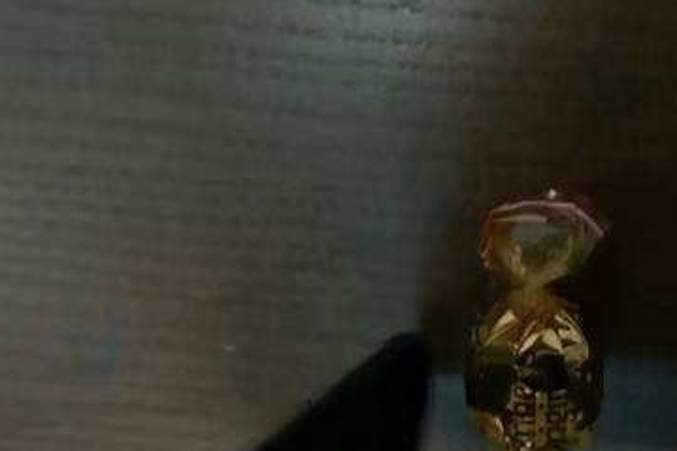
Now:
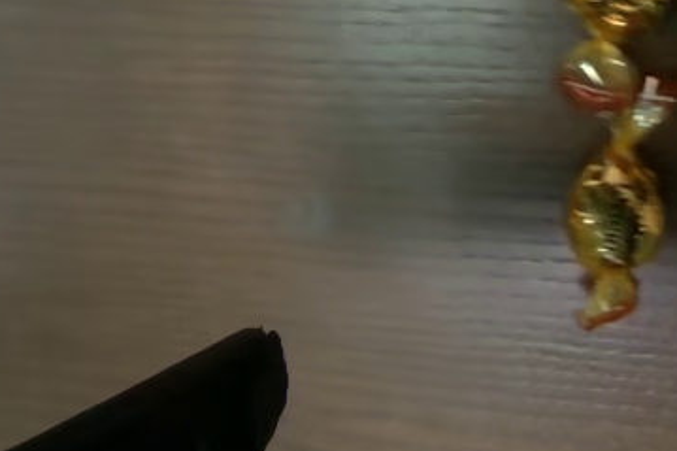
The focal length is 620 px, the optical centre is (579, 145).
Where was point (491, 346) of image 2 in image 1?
out of view
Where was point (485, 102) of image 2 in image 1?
out of view
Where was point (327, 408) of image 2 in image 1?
out of view
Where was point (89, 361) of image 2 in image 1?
out of view
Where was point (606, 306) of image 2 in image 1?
out of view
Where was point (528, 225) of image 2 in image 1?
out of view
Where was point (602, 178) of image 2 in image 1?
out of view
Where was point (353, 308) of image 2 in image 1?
out of view
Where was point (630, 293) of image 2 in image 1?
out of view
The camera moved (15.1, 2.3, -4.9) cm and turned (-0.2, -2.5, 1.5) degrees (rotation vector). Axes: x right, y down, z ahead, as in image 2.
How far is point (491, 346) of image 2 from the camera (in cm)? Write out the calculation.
Same point in image 1: out of view, so can't triangulate
Estimated depth ≈ 15.3 cm
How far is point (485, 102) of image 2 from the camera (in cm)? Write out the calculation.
Same point in image 1: out of view, so can't triangulate
Estimated depth ≈ 13.5 cm
